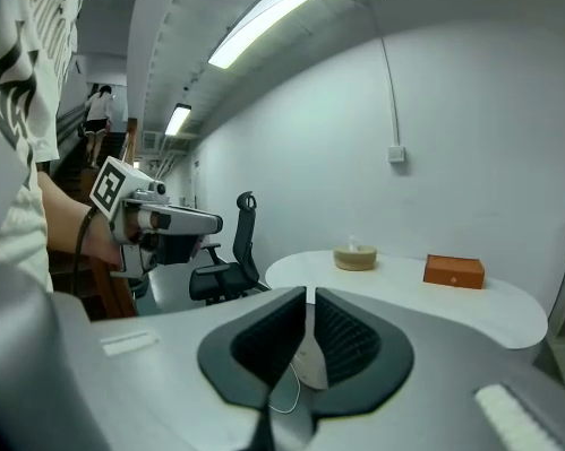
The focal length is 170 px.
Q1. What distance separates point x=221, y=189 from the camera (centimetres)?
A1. I'd say 252.4 centimetres.

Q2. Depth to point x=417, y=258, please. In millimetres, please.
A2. 779 millimetres or so.

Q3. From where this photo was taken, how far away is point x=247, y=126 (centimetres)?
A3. About 181.3 centimetres.

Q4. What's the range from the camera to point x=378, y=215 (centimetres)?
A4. Estimated at 91.4 centimetres.

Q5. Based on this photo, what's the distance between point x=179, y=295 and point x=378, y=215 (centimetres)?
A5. Straight line: 227.6 centimetres.

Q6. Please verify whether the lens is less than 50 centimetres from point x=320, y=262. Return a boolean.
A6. False

